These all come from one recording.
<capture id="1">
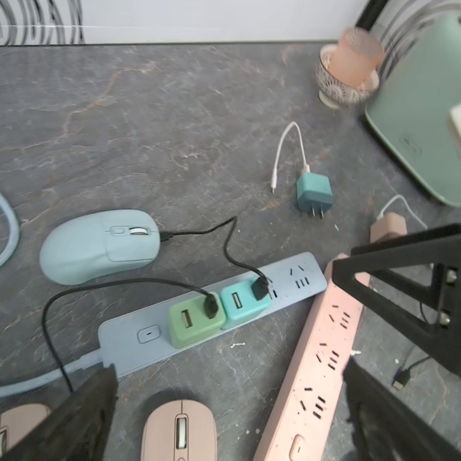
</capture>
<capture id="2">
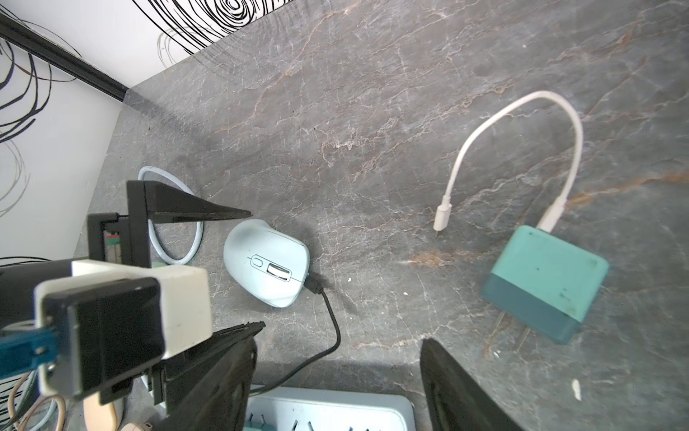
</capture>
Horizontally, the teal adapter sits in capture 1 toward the right.
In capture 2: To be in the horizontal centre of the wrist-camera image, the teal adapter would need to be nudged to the left.
